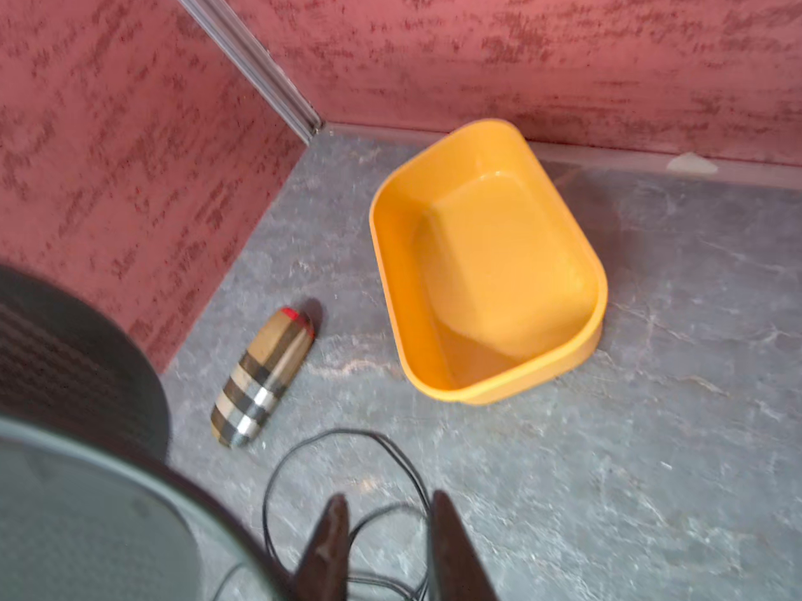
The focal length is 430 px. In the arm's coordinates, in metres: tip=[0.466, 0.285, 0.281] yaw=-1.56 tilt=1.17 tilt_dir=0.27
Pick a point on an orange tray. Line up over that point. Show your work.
Orange tray: pixel (493, 275)
Going straight down, the gripper lands at: (593, 574)
Gap right in the image ≈ -0.025 m
Gap up in the image ≈ 0.226 m
Image right, in the arm's axes = (cos(yaw), sin(yaw)) = (cos(-1.56), sin(-1.56)) = (0.011, -1.000)
Image up, in the arm's axes = (-sin(yaw), cos(yaw)) = (1.000, 0.011)
Move = gap right · image right + gap up · image up = -0.025 · (0.011, -1.000) + 0.226 · (1.000, 0.011) = (0.226, 0.027) m
Target = tip + move = (0.466, 0.285) + (0.226, 0.027) = (0.692, 0.312) m
Length of the move = √(0.226² + 0.027²) = 0.228 m
Already lined up (within 0.02 m)? 0.228 ≥ 0.02, so no
